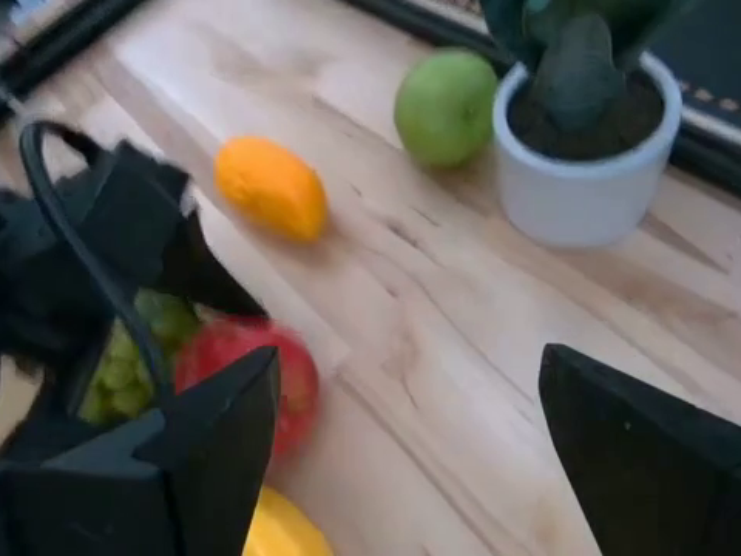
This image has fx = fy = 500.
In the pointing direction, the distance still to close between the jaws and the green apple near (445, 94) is 24.0 cm.
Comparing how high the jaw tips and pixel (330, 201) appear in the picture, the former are lower.
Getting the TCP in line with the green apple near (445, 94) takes 3.8 cm to the right and 5.5 cm up.
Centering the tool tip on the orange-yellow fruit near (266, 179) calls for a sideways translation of 7.9 cm to the left.
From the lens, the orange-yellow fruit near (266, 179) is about 33.9 cm away.
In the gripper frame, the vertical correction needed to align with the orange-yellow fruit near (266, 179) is 0.1 cm up.
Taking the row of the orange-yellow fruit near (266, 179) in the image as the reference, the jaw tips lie below it.
